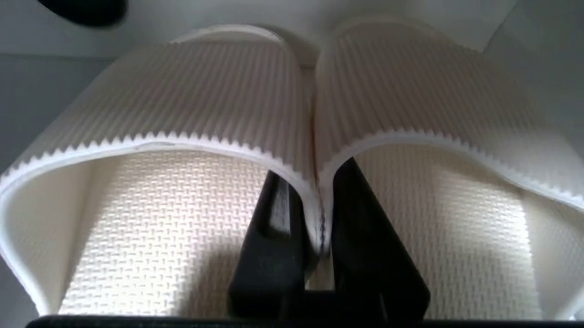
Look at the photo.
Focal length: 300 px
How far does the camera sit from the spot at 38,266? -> It's roughly 3.7 inches from the lens.
